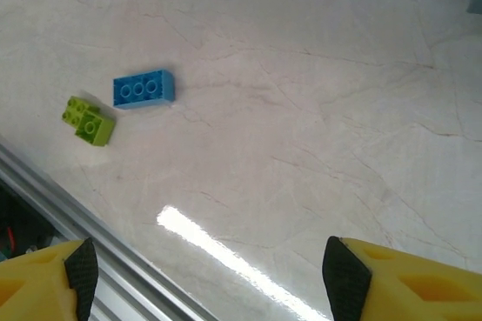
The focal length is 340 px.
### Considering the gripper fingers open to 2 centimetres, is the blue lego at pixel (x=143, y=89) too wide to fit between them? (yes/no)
Yes

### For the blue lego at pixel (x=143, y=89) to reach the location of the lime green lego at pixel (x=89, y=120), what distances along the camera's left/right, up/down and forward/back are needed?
Left by 6.7 centimetres, down by 3.1 centimetres, forward by 3.5 centimetres

